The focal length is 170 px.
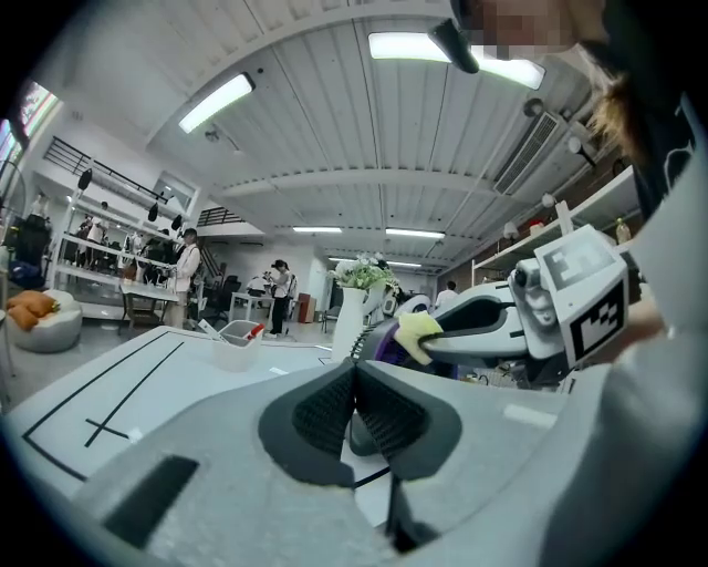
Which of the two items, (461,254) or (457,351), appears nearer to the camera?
(457,351)

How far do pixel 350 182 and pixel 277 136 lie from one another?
1.246 m

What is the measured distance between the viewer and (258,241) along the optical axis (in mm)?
4993

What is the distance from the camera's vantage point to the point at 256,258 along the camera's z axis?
495.0 centimetres

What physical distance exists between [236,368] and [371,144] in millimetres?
2471

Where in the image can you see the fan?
[383, 338]

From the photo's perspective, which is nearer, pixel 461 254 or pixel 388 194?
pixel 388 194

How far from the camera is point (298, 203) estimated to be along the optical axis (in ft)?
11.111

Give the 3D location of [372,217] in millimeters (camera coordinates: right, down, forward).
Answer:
(398, -1352, 3651)

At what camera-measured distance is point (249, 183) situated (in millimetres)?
2724

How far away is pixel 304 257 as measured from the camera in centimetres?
494.1

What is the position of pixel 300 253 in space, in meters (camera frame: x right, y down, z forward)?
(-1.677, -0.740, 4.964)

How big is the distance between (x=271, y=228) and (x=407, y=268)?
4.284 meters

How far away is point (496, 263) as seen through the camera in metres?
2.230

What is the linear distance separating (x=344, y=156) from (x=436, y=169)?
1.336m

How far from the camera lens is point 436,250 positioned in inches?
179.53

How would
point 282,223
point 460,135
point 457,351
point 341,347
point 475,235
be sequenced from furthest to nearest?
point 282,223
point 475,235
point 460,135
point 341,347
point 457,351

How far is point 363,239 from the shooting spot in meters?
4.902
